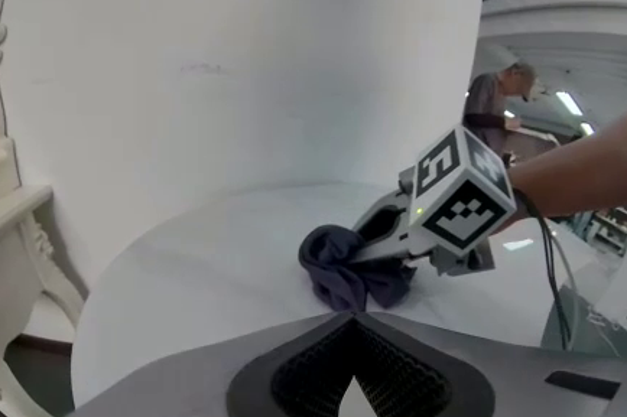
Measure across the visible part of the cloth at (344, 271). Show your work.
Real size ~ 13.5 cm
Endpoints: (301, 244), (395, 303)
Size in pixels = sqrt((395 - 301)**2 + (303 - 244)**2) = 111 px
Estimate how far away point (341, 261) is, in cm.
26.1
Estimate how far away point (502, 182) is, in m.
0.16
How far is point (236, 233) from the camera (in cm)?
33.0
